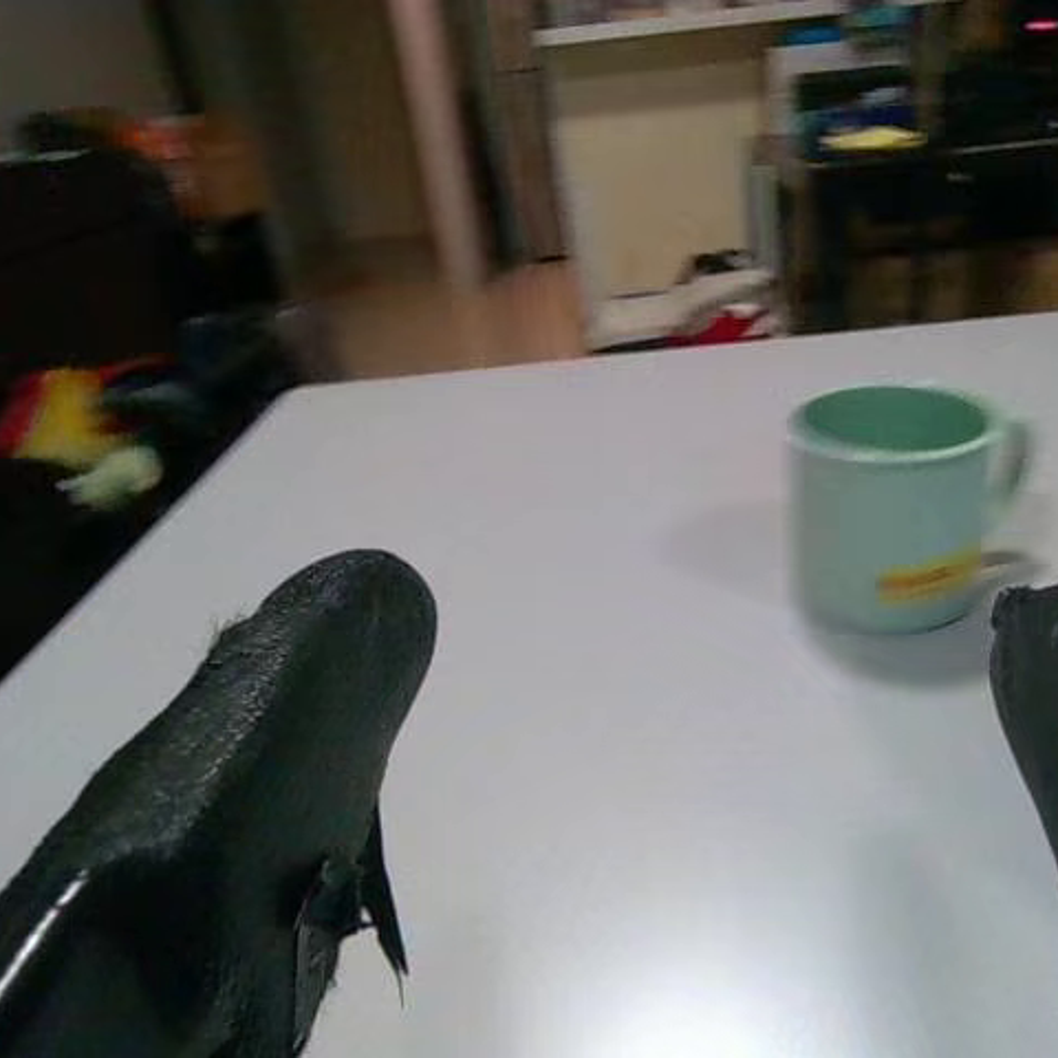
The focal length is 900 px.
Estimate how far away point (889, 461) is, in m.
0.312
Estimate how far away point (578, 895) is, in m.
0.264
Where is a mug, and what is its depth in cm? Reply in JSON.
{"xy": [893, 505], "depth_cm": 31.8}
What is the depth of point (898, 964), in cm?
23.2
